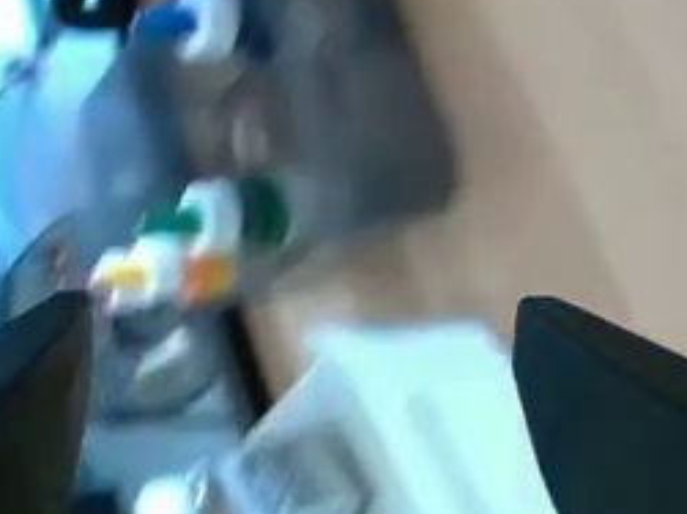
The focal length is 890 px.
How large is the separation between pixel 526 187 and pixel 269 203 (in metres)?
0.104

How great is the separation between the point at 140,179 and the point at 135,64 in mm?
71

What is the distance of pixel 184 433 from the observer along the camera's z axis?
7.608ft

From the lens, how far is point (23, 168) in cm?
300.3

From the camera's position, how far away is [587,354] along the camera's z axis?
9.3 cm

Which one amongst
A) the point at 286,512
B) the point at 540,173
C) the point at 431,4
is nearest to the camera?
the point at 540,173

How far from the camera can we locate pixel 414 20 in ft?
1.294

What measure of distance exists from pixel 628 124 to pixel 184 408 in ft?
5.948

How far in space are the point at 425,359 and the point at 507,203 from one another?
0.240 feet

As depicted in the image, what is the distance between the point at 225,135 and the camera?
1.618 ft

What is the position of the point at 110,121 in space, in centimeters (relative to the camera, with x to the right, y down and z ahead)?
(-13.5, -7.8, 49.5)

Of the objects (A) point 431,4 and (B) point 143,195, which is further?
(B) point 143,195

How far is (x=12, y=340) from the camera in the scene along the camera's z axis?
0.086 metres

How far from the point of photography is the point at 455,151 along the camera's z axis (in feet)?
1.270

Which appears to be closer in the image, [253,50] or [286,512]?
[253,50]

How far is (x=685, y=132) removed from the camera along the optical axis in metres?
0.308

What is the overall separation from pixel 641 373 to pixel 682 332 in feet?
0.820

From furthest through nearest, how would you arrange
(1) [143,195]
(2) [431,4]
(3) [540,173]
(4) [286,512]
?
(1) [143,195] → (4) [286,512] → (2) [431,4] → (3) [540,173]

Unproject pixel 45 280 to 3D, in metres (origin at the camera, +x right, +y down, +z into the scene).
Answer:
(-0.608, 0.049, 1.748)

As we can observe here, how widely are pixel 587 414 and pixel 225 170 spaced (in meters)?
0.429

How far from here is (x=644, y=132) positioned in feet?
1.049

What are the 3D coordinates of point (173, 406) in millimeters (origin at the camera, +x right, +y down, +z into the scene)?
(-387, 334, 1996)
